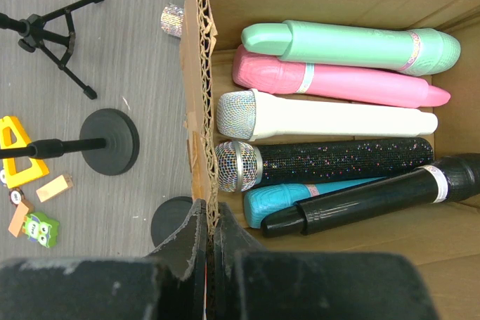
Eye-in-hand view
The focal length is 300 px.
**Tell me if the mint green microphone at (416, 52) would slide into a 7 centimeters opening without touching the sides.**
Yes.

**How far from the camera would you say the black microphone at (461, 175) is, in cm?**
~27.7 centimeters.

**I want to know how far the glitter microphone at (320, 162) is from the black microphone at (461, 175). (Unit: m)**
~0.127 meters.

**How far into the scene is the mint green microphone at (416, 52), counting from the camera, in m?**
~0.284 meters.

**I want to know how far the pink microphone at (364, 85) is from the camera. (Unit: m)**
~0.294 meters.

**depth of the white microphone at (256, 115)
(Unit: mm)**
~271 millimeters.

